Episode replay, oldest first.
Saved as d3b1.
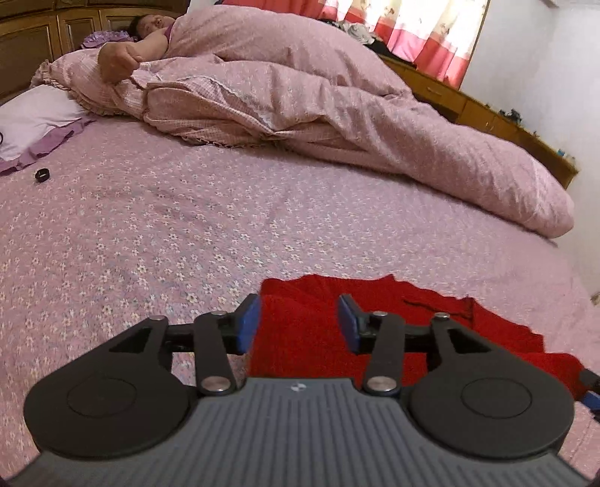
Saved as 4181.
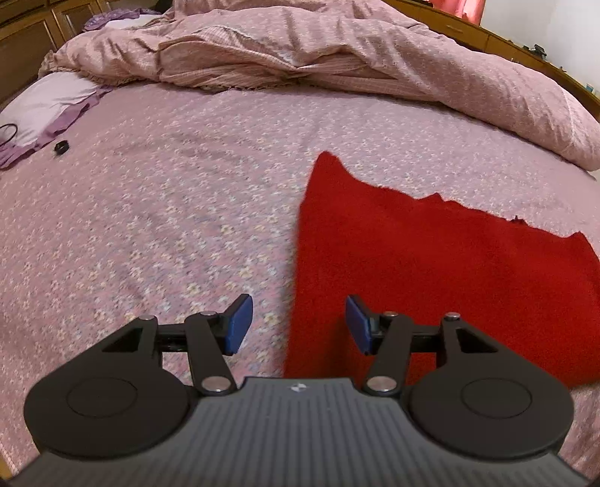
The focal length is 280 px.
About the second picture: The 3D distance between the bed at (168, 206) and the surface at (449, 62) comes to 0.61 m.
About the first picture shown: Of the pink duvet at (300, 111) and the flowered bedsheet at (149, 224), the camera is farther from the pink duvet.
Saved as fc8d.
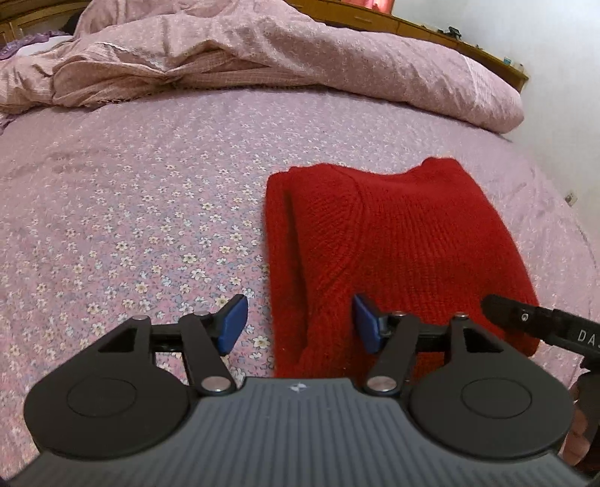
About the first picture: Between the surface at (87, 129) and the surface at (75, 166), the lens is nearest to the surface at (75, 166).
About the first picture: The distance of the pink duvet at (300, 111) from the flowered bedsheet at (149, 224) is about 0.38 m.
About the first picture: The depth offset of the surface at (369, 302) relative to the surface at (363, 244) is -0.11 m.
